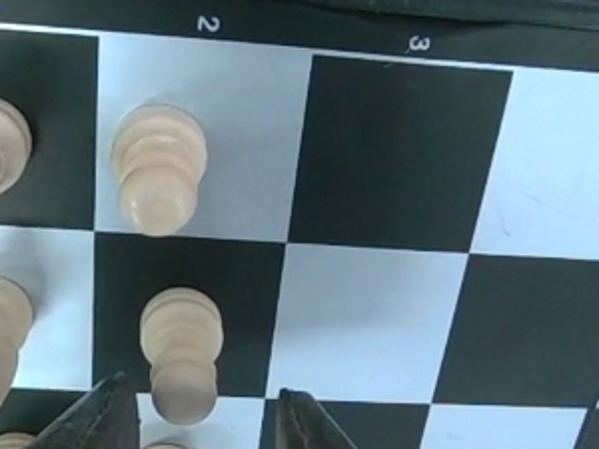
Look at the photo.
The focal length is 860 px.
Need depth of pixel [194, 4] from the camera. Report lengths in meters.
Maybe 0.141 meters.

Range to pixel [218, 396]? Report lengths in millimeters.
Looks like 173 millimeters.

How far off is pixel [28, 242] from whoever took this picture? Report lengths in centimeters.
Approximately 15.4 centimeters.

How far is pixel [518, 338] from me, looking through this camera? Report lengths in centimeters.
17.7 centimeters or so.

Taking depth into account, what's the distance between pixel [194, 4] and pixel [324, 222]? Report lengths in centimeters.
Best guess: 4.5 centimeters.

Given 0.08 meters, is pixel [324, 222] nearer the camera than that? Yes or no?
No

